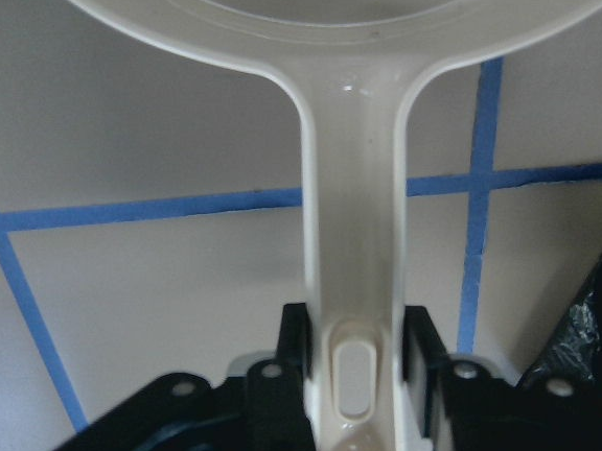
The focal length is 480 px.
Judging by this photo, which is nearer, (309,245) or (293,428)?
(293,428)

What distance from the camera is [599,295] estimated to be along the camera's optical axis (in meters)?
0.233

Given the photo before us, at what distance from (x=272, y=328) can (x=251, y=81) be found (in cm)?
12.2

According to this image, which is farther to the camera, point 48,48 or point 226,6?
point 48,48

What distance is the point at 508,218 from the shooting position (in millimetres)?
230

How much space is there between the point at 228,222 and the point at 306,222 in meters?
0.085

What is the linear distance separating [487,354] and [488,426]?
0.185 metres

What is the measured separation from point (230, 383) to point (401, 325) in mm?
61

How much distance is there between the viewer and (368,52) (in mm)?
143

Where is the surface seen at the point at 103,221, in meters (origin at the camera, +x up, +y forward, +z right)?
(0.002, 0.226, -0.090)

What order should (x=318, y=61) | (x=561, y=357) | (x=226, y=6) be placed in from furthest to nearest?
(x=561, y=357), (x=226, y=6), (x=318, y=61)

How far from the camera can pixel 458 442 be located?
0.278 feet

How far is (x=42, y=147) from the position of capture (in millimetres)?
213

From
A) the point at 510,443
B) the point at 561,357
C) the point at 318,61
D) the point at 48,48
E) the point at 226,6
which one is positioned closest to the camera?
the point at 510,443

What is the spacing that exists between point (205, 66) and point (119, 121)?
0.044m

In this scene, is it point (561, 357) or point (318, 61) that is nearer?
point (318, 61)

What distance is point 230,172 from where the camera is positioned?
0.219 meters

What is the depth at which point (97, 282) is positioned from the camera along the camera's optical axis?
9.31 inches

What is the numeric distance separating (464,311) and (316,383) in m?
0.126

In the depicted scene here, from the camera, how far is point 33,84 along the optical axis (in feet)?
0.667

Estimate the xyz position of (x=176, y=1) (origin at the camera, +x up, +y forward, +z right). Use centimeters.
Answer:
(7.2, 15.7, -4.0)

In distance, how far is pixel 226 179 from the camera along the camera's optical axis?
220 mm

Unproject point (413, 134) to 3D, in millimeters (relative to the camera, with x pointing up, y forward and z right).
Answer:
(41, 215, 50)
